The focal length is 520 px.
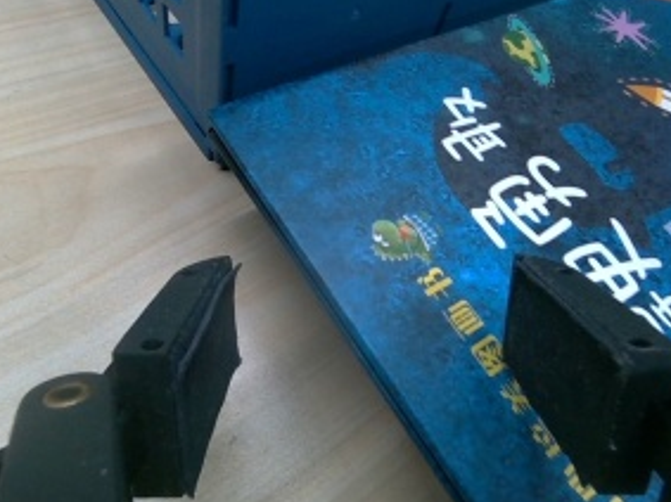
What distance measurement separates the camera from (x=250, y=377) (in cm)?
13.3

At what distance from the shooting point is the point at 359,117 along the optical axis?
0.124m

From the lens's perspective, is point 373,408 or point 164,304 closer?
point 164,304

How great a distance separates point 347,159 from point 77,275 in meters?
0.081

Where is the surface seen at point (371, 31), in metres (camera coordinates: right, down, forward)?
(0.011, -0.068, 0.159)

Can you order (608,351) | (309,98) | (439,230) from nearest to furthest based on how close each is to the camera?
(608,351)
(439,230)
(309,98)

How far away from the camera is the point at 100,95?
16.9 cm

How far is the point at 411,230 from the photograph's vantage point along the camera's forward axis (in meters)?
0.104

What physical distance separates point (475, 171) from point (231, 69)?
2.59 inches

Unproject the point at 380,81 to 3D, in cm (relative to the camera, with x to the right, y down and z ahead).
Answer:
(1.2, -4.4, 13.5)

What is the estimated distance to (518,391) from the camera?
0.092 meters

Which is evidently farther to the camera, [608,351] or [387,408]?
[387,408]

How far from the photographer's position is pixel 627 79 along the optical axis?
16.4 centimetres

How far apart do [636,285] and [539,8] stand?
0.112 m

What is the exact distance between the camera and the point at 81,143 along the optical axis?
0.158 metres

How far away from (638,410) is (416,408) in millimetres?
34

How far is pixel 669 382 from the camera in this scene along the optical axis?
0.211ft

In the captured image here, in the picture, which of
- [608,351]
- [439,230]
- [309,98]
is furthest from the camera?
[309,98]

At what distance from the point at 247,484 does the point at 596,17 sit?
184mm

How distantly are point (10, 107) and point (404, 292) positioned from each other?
14.1 cm

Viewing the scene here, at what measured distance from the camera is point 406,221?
0.105 m

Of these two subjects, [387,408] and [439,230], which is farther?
[387,408]

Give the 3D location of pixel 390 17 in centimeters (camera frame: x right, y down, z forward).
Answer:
(1.7, -7.2, 16.0)
